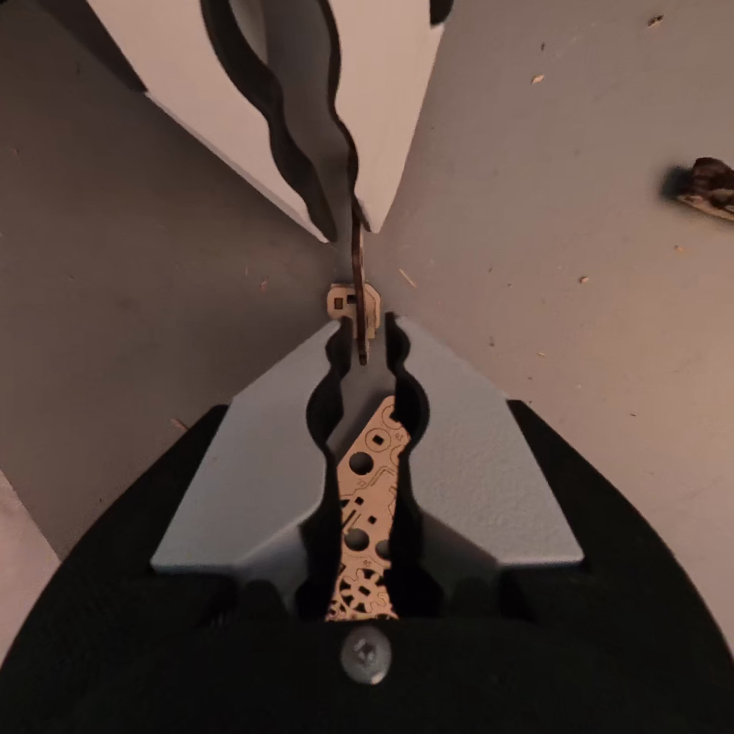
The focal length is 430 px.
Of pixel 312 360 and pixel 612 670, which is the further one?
pixel 312 360

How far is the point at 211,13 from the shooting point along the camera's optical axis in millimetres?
80

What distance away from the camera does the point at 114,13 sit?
0.259 feet

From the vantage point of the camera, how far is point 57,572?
0.065 metres

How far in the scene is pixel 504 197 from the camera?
15.1 cm

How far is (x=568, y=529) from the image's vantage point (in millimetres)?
69

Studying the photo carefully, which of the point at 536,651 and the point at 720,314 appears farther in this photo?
the point at 720,314

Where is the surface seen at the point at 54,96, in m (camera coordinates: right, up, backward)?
(-0.119, 0.104, -0.164)

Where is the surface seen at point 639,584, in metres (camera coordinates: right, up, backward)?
(0.039, -0.031, -0.061)

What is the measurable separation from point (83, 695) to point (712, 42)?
218 mm

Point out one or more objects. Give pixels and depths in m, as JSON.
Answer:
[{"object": "strip", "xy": [358, 288], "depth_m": 0.152}]

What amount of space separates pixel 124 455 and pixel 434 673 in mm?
186

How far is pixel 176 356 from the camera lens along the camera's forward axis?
181 millimetres

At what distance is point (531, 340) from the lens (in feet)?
0.527

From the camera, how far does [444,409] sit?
0.093 meters

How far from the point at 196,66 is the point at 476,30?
0.104 metres

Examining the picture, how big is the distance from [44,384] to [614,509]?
22.0 cm
